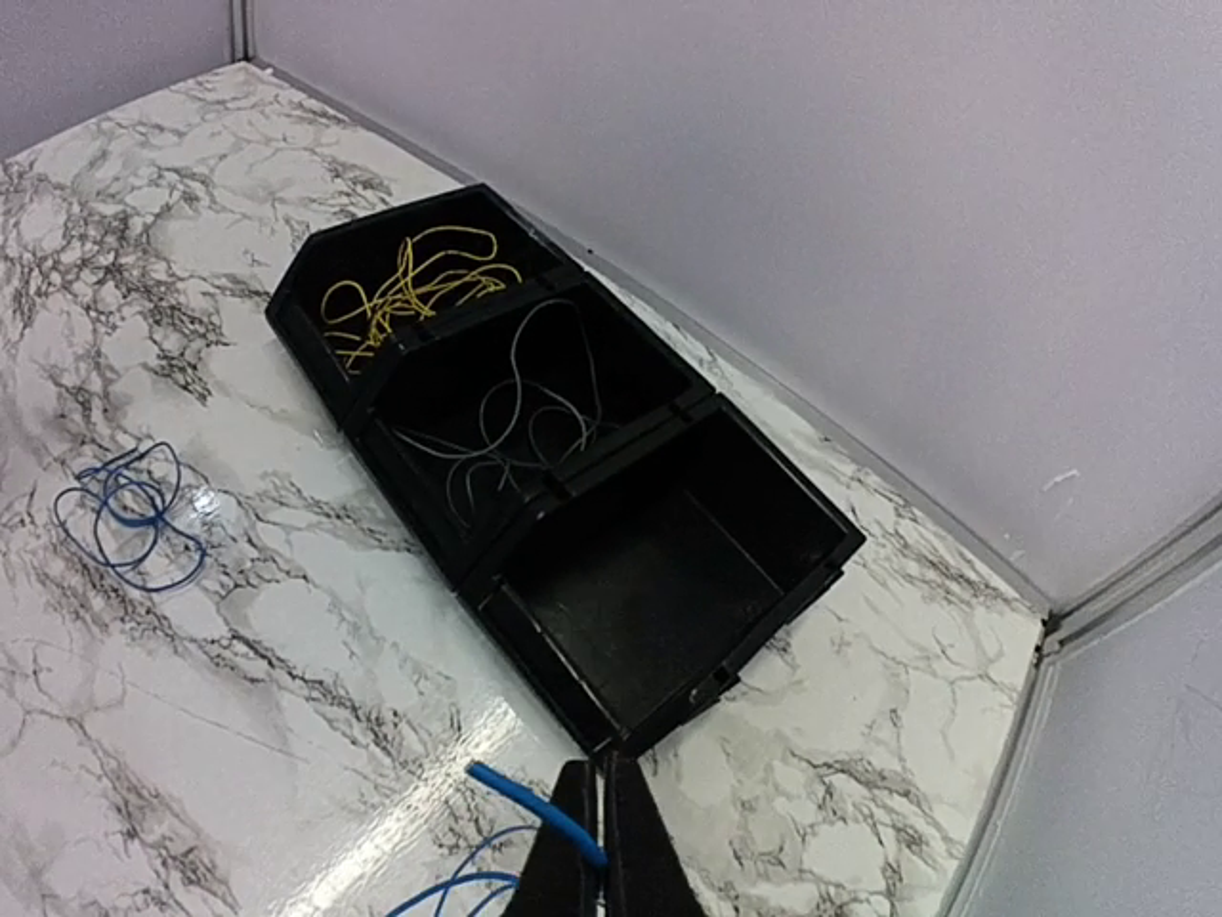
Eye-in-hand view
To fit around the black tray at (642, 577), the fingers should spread 120 millimeters.
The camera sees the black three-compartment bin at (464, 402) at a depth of 416 millimeters.
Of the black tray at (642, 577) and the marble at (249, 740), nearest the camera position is the marble.
